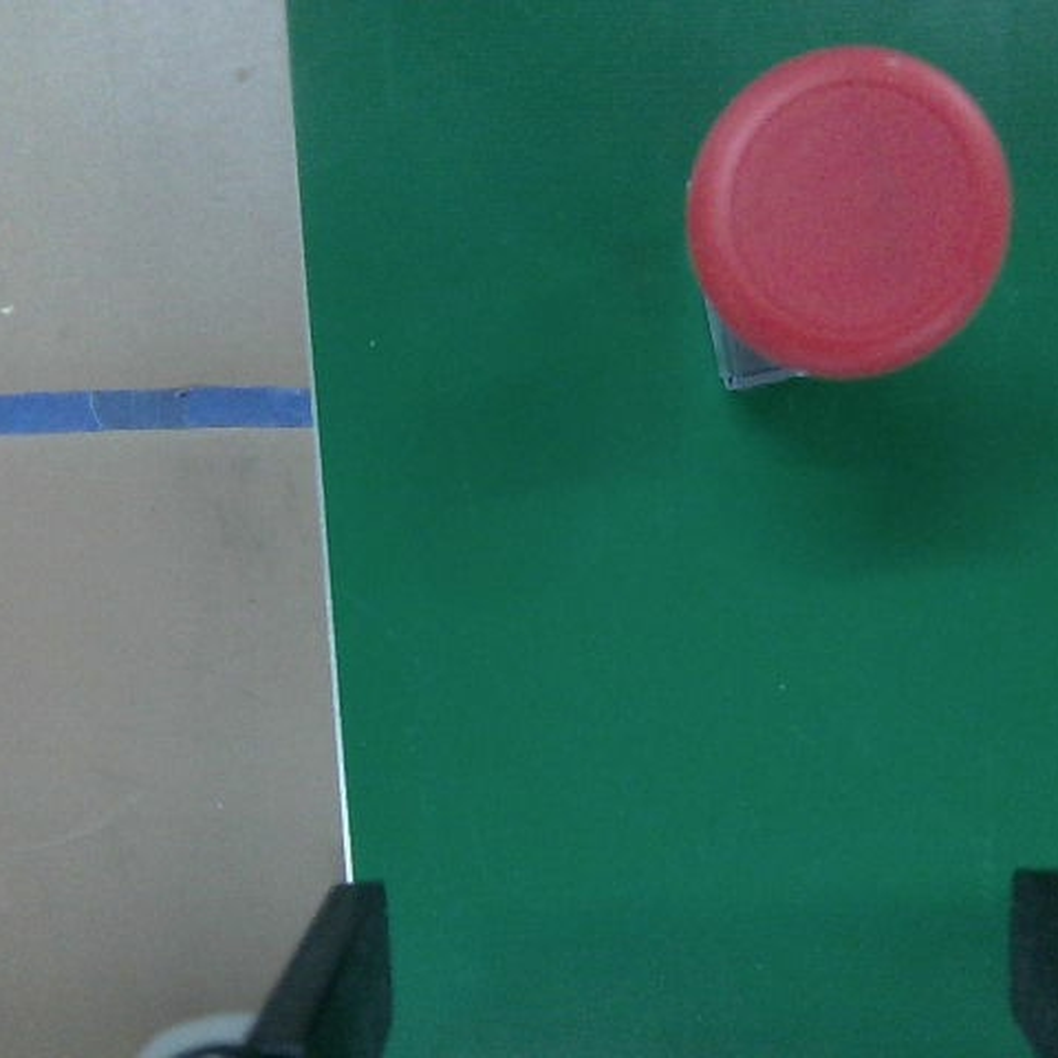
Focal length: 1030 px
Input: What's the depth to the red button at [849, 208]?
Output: around 12.7 centimetres
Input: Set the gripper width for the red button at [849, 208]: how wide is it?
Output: around 4.1 centimetres
